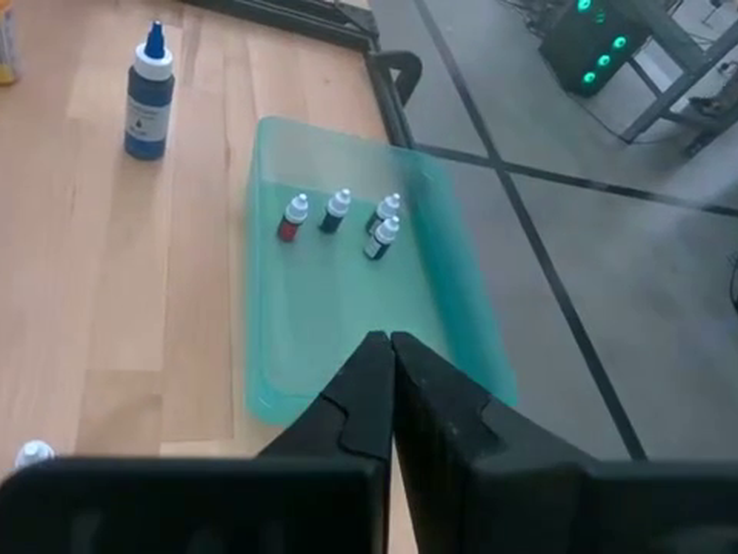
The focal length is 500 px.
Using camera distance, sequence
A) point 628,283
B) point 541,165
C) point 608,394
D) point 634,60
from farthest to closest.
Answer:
point 634,60
point 541,165
point 628,283
point 608,394

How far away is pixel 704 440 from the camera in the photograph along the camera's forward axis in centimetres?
189.6

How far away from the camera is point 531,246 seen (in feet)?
7.114

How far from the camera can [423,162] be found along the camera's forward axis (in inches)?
19.24

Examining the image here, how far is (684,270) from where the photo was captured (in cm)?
259.1

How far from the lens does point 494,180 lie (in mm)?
2379

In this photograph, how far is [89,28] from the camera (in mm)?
493

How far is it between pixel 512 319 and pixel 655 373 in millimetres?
651

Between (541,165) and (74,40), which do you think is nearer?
(74,40)

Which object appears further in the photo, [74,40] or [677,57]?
[677,57]

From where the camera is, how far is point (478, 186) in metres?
2.288

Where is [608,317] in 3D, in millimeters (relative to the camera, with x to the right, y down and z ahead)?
(965, 165, 2098)

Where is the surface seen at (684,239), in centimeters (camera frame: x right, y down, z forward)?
(168.9, -20.3, 279.6)

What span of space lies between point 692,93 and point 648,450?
9.272 feet

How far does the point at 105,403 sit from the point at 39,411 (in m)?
0.036

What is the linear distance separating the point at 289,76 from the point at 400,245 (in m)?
0.262

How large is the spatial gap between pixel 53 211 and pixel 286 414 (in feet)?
0.764

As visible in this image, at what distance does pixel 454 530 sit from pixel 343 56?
687 mm

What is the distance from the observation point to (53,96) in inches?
16.57

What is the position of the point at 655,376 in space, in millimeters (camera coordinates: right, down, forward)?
(1098, 381, 1999)

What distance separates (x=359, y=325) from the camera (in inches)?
16.48

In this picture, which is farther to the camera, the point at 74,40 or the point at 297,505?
the point at 74,40

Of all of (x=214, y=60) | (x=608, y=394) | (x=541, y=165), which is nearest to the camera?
(x=214, y=60)
